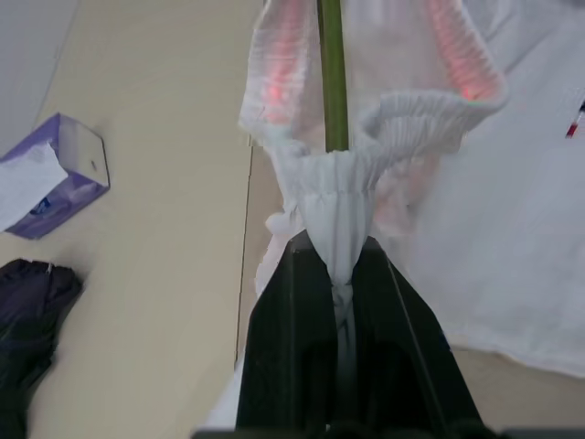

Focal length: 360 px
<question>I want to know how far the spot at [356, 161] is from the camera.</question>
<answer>7.1 cm.</answer>
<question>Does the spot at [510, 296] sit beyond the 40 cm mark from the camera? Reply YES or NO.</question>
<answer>NO.</answer>
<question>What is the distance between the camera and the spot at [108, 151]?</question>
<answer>43.9 cm.</answer>
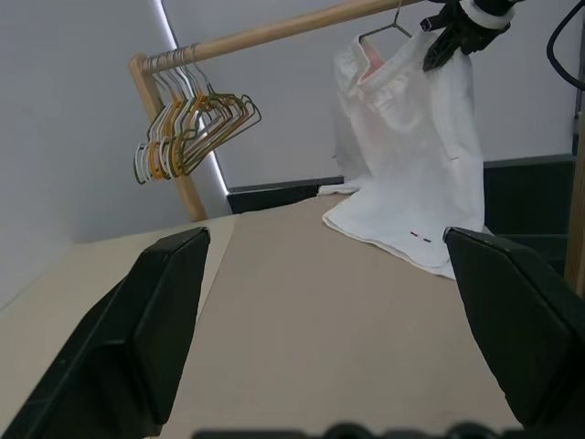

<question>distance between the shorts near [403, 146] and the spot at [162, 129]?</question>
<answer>42.2 cm.</answer>
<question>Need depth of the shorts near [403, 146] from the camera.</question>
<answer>55.7 cm.</answer>
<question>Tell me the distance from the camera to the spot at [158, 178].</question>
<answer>61.6 cm.</answer>
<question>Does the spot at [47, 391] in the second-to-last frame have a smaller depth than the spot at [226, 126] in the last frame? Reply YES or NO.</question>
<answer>YES.</answer>
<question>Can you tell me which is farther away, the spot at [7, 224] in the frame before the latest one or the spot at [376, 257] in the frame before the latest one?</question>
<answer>The spot at [7, 224] in the frame before the latest one.</answer>
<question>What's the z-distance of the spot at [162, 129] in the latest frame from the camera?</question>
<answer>65.0 cm.</answer>
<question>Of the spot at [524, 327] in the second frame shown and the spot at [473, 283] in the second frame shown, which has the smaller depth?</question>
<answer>The spot at [524, 327] in the second frame shown.</answer>
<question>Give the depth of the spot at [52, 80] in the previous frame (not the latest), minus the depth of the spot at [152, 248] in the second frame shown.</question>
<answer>48.6 cm.</answer>
